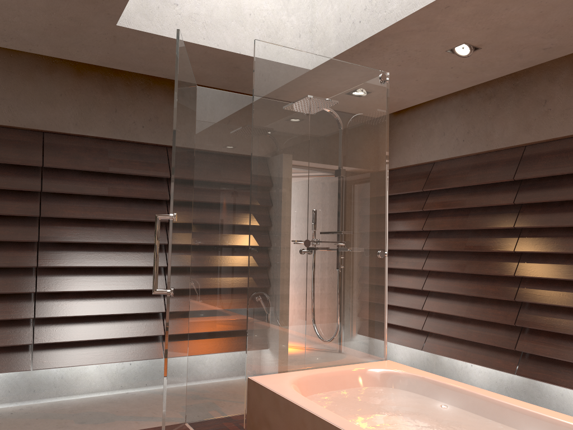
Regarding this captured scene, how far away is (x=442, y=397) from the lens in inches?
93.5

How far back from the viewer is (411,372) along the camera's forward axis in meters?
2.58

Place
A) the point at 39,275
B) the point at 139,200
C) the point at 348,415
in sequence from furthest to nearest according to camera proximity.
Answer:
1. the point at 139,200
2. the point at 39,275
3. the point at 348,415

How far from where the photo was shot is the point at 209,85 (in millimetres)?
4231

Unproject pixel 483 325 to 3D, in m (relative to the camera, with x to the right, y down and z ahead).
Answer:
(1.66, 0.93, 4.19)

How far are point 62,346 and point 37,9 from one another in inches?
95.1

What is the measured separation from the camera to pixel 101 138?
4.10 meters

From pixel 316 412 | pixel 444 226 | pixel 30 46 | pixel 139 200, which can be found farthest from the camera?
pixel 444 226

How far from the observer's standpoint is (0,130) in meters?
3.74

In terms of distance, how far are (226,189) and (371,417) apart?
1.81m

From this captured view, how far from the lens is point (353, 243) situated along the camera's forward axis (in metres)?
2.80

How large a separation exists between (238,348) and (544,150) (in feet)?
9.03

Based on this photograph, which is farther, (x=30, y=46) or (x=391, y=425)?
(x=30, y=46)

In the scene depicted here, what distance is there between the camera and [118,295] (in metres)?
4.05

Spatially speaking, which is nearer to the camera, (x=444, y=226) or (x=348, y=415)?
(x=348, y=415)

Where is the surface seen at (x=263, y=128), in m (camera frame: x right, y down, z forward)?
(-0.12, -0.44, 2.55)

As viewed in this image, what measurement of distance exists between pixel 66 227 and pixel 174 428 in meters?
1.95

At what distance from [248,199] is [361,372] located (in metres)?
1.42

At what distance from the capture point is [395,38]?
322cm

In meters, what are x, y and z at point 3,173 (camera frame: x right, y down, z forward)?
(-2.10, -0.31, 3.67)

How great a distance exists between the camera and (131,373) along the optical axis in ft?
13.7

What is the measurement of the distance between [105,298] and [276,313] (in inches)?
79.8

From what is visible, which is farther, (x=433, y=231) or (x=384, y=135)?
(x=433, y=231)
